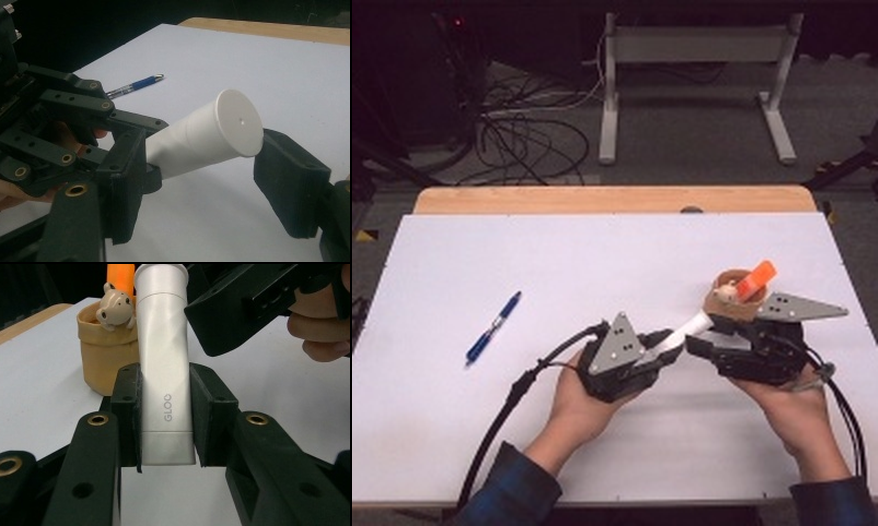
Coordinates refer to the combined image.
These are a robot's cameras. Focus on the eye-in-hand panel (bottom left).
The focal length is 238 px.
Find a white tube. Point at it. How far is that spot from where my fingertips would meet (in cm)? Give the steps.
Where the fingertips would meet: at (169, 399), depth ≈ 11.2 cm
White tube: at (164, 372), depth ≈ 8.6 cm
Forward = object depth − fingertip depth = 8.6 − 11.2 = -2.6 cm
Right of the fingertips ≈ -0.4 cm
Down from the fingertips ≈ -1.0 cm
Total distance = √(forward² + right² + down²) = √((-2.6)² + (-0.4)² + (-1.0)²) = 2.8 cm
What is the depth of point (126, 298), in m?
0.183
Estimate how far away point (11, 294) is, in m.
2.064
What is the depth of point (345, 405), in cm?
21.1
